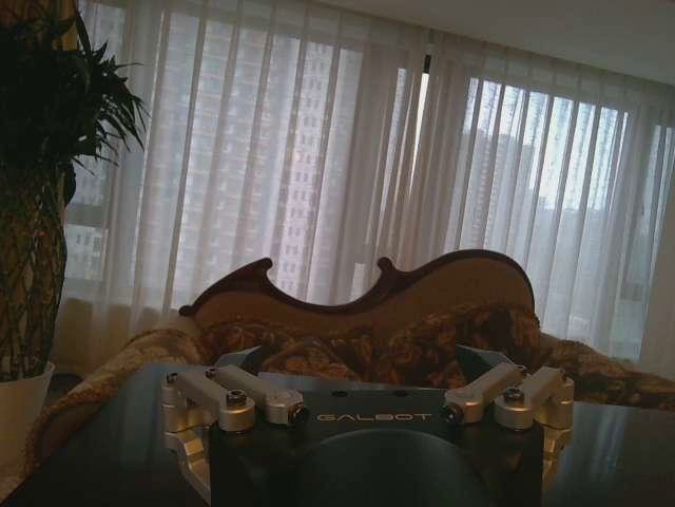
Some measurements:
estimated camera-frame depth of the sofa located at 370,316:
191 cm
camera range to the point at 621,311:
288 cm
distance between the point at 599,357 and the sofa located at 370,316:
93 cm
